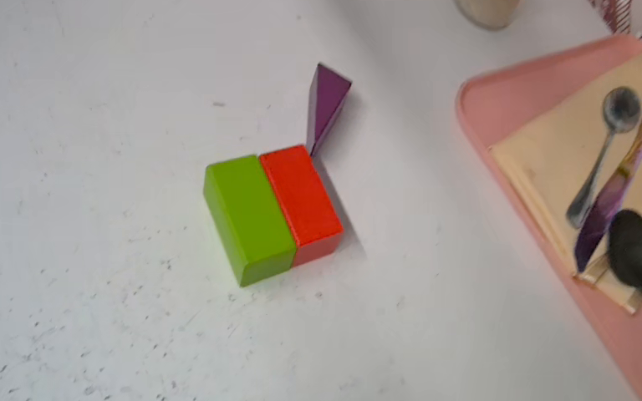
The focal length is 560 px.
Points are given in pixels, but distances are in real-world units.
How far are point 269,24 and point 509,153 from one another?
0.20 metres

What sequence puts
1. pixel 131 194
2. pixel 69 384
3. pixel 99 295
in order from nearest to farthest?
pixel 69 384, pixel 99 295, pixel 131 194

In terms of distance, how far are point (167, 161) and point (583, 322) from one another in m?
0.29

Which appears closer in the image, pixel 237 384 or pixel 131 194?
pixel 237 384

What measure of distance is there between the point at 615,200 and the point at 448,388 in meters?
0.21

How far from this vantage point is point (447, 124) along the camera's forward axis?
16.84 inches

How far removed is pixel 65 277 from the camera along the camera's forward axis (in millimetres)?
317

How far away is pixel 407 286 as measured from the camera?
0.35 metres

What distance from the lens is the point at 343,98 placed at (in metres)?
0.38

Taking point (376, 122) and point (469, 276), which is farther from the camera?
point (376, 122)

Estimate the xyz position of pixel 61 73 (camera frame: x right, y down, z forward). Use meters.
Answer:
(-0.151, -0.073, 0.374)

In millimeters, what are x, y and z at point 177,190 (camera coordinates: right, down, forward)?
(-79, -6, 353)

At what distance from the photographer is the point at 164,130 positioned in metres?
0.37

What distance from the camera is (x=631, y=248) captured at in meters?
0.38

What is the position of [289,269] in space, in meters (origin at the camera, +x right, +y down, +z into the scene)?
(-0.015, 0.037, 0.343)

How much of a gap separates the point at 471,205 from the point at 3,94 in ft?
0.97

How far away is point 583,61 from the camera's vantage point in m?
0.50

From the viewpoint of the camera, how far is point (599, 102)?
1.528ft

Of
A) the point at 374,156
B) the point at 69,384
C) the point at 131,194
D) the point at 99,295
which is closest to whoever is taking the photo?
the point at 69,384

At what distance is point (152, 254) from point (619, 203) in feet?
1.10

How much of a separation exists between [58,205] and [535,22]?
42.5 centimetres

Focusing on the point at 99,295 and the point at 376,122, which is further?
the point at 376,122

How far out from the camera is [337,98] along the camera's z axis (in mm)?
377
